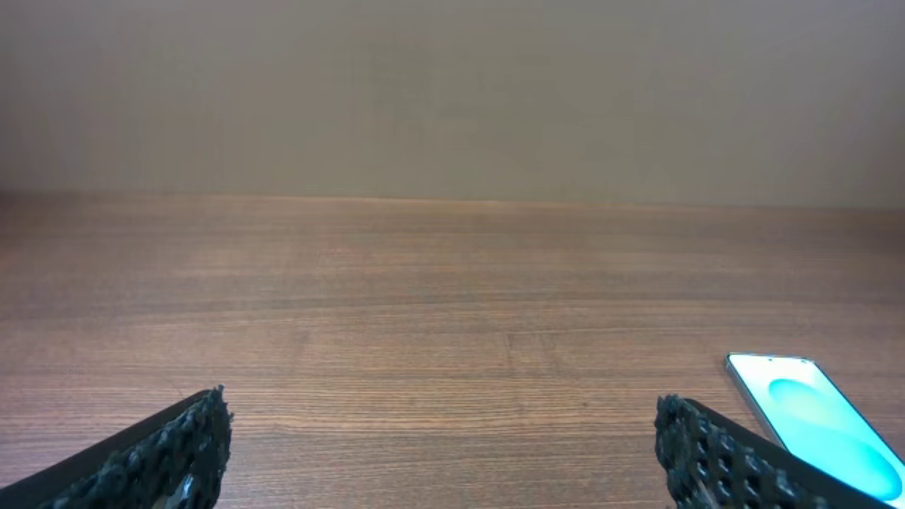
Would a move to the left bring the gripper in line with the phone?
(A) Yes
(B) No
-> B
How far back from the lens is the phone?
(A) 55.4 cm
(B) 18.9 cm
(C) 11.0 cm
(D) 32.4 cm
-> D
